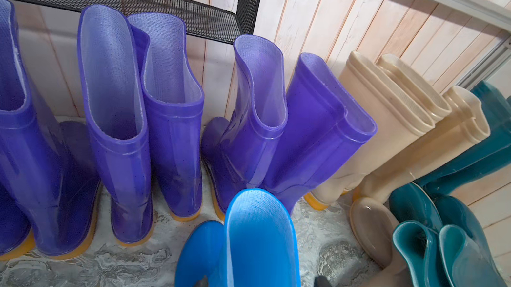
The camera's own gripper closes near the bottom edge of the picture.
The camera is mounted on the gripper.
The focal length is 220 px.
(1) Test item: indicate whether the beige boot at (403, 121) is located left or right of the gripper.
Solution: right
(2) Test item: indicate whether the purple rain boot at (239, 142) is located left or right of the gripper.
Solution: left
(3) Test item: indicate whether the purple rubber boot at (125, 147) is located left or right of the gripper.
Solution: left
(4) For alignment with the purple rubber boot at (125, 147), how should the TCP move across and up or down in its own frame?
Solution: left: 9.4 centimetres / up: 2.7 centimetres
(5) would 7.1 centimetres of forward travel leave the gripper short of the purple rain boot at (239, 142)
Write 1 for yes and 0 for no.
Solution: 1
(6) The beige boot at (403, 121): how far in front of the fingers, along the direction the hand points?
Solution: around 22.5 centimetres
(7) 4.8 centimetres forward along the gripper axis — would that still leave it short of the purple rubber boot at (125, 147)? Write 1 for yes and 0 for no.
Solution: 1
